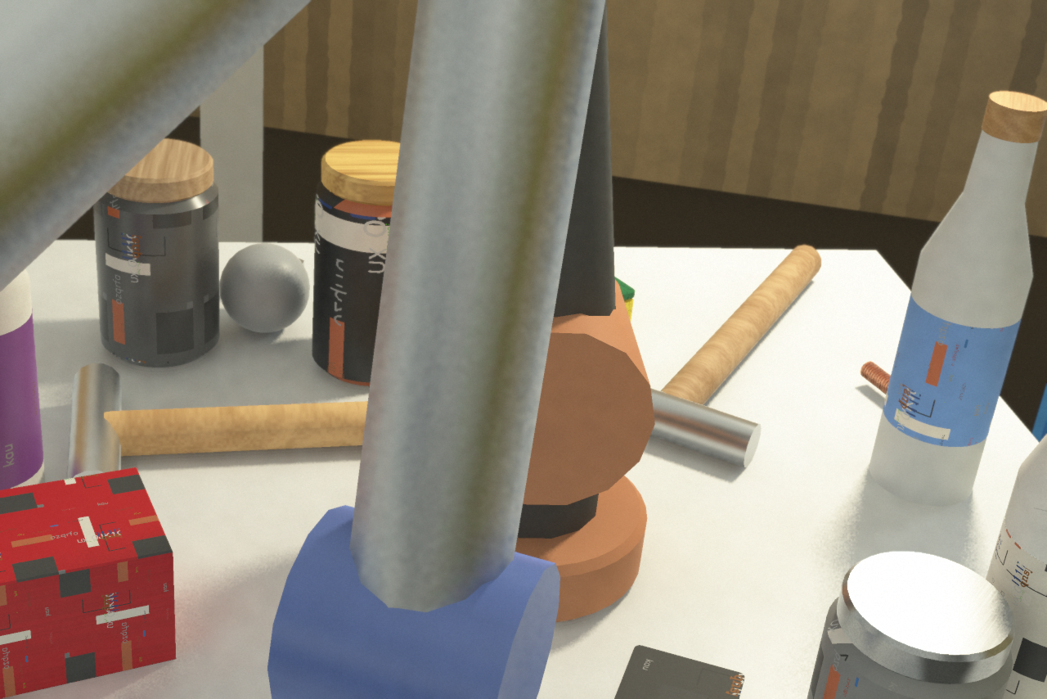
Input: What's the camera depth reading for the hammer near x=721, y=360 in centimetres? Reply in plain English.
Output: The hammer near x=721, y=360 appears at a camera distance of 92.6 centimeters.
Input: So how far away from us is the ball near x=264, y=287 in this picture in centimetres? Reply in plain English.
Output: The camera's distance to the ball near x=264, y=287 comes out to 91.6 centimeters.
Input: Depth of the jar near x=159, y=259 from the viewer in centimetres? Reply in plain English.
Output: The distance from the camera to the jar near x=159, y=259 is 86.1 centimeters.
